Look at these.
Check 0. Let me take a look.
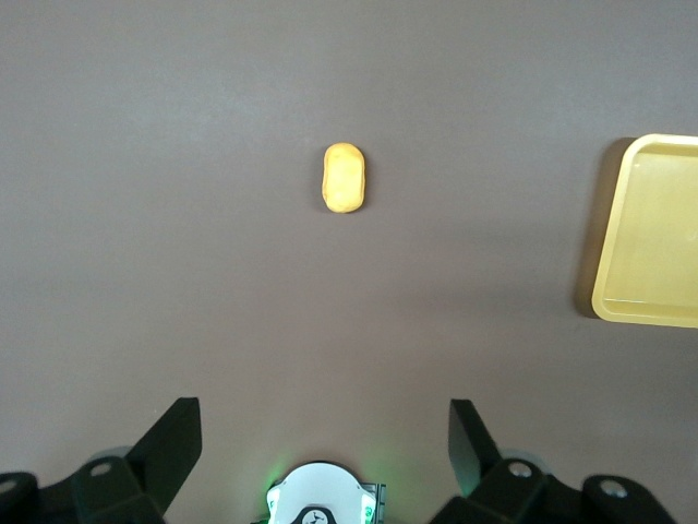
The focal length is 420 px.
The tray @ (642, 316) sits 606 millimetres from the camera.
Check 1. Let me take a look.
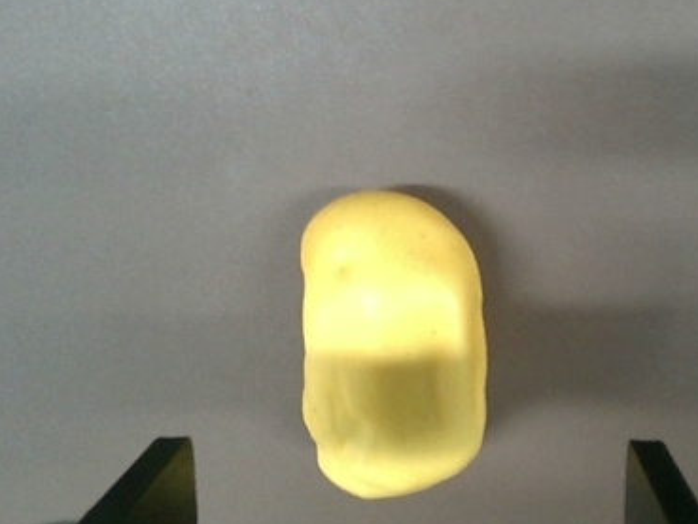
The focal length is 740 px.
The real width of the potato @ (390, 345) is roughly 52 millimetres.
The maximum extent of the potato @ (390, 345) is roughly 87 millimetres.
